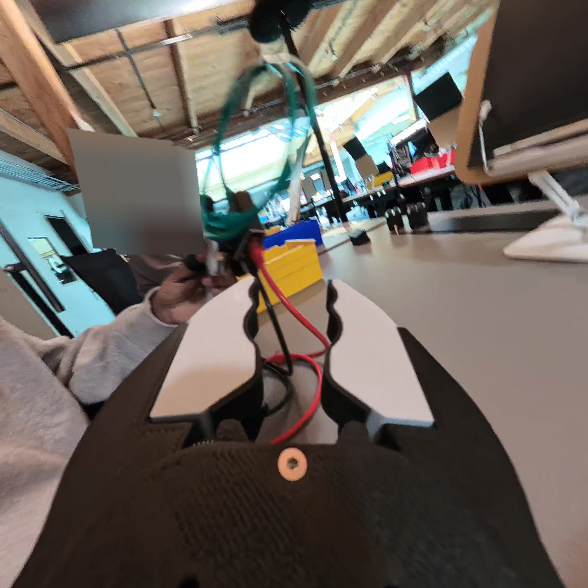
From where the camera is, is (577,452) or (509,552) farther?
(577,452)

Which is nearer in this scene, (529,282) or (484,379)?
(484,379)

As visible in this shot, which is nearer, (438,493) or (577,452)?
(438,493)

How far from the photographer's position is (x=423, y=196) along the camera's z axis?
207.1 cm

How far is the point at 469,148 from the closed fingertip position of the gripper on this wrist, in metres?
0.415

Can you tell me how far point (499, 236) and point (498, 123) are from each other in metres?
0.211

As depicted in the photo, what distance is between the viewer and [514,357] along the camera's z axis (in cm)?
22.8

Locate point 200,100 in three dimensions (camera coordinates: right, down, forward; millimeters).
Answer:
(-1877, -3899, 4965)

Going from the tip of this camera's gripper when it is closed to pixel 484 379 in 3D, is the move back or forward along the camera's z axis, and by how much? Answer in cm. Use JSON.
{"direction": "forward", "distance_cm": 7.5}

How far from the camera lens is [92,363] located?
1.153 feet

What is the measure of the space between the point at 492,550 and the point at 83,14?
9.050 feet

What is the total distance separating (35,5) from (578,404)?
2880 mm

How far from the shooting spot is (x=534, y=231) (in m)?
0.420

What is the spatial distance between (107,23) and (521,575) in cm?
272.0

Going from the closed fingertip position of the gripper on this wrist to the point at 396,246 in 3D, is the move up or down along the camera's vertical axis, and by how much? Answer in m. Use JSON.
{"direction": "up", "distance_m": 0.116}

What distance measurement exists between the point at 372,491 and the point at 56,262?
5.503 meters

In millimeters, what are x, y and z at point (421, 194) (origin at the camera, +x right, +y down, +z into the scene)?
(1095, -851, 2118)

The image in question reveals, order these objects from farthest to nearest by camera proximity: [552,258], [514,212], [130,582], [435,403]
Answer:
1. [514,212]
2. [552,258]
3. [435,403]
4. [130,582]

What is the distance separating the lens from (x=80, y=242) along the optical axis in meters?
4.843

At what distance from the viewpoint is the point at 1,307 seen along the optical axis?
2.619 m

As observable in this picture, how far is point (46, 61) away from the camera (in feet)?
4.930

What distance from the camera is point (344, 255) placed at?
76.6 cm

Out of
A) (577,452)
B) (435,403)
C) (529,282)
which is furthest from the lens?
(529,282)

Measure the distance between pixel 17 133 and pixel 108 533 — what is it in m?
5.496

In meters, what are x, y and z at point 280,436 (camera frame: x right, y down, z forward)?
(-0.013, 0.140, 0.243)

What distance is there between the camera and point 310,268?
2.023 ft

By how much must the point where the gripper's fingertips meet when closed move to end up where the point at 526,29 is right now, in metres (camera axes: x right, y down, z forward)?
(0.289, -0.321, 0.161)
